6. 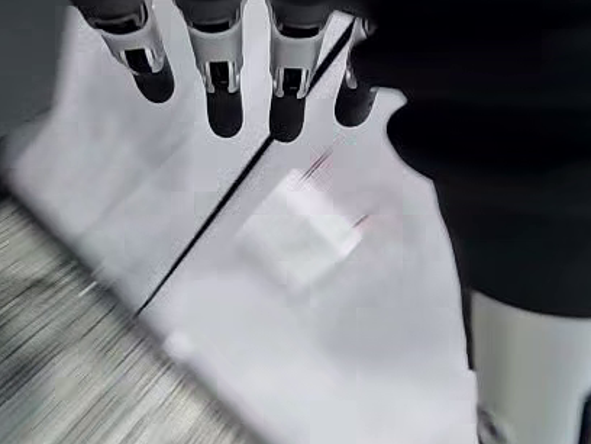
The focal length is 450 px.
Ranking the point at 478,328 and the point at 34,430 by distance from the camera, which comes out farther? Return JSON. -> {"estimate": "point at 34,430"}
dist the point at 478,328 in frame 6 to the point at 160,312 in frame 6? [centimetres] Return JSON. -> {"estimate_cm": 49.2}
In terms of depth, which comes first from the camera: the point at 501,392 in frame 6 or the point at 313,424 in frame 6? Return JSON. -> {"estimate": "point at 501,392 in frame 6"}
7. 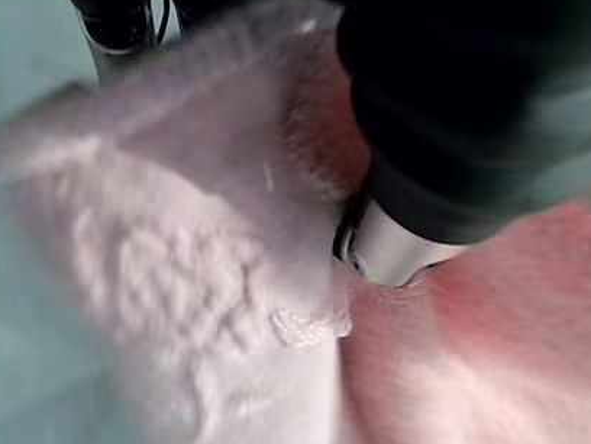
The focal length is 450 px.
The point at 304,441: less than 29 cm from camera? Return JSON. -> {"estimate": true}
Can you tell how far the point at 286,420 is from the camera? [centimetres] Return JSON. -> {"estimate_cm": 15.3}
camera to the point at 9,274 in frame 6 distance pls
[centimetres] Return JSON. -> {"estimate_cm": 58.8}
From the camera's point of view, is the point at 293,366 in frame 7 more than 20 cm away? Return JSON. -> {"estimate": false}
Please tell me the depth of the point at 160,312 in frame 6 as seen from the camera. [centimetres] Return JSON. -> {"estimate_cm": 53.2}
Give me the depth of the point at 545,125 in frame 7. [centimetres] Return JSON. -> {"estimate_cm": 5.6}
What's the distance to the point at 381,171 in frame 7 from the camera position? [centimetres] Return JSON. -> {"estimate_cm": 8.1}
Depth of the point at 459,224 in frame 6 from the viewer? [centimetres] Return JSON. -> {"estimate_cm": 7.9}
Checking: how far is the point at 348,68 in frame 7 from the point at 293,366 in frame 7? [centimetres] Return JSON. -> {"estimate_cm": 9.9}
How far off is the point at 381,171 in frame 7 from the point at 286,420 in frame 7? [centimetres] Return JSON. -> {"estimate_cm": 10.6}
